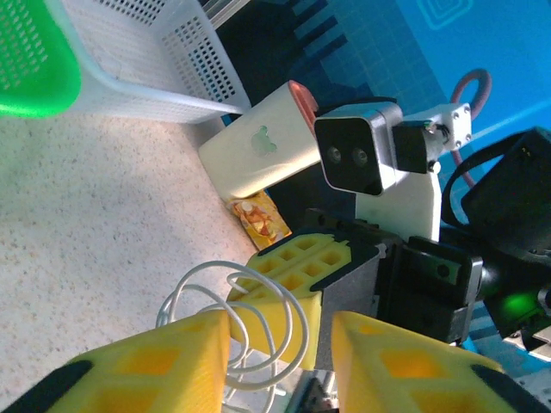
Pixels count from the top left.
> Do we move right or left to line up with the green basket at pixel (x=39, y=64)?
Left.
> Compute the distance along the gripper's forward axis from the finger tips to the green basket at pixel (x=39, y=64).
About 25 cm.
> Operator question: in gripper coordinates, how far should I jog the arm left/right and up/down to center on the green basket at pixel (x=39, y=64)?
Left: 22 cm, up: 5 cm.
